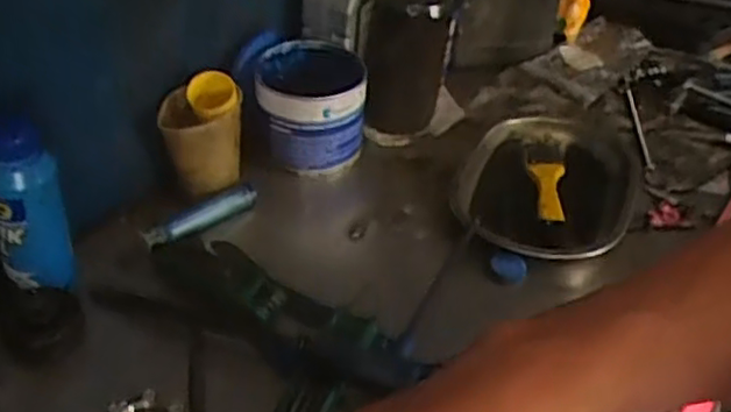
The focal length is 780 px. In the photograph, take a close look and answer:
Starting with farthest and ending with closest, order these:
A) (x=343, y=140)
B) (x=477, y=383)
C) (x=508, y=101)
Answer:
(x=508, y=101)
(x=343, y=140)
(x=477, y=383)

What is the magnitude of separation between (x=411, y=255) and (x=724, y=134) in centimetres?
37.7

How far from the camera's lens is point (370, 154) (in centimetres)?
77.3

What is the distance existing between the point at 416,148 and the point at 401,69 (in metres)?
0.108

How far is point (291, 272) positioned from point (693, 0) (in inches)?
25.55

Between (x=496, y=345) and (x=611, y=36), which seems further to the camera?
(x=611, y=36)

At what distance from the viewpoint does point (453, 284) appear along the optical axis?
24.49 inches

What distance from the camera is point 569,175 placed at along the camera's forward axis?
2.468ft

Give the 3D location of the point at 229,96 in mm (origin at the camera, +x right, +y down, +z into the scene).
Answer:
(-116, -94, 665)

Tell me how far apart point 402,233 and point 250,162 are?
15.9cm

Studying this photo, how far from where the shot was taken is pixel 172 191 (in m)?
0.701

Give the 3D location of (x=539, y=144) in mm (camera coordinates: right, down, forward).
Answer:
(175, -61, 780)

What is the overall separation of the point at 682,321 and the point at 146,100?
48.3 centimetres

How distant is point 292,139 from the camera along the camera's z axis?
704mm

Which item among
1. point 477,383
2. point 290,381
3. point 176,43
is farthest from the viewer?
point 176,43

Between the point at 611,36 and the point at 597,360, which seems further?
the point at 611,36

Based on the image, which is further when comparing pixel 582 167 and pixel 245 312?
pixel 582 167

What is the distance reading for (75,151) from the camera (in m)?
0.612

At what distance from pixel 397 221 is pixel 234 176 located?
151 millimetres

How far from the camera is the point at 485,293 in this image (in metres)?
0.624

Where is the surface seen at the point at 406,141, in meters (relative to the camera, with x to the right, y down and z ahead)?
(0.042, -0.065, 0.784)

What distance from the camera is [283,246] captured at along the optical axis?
651mm

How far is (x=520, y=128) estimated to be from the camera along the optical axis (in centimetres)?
79.6
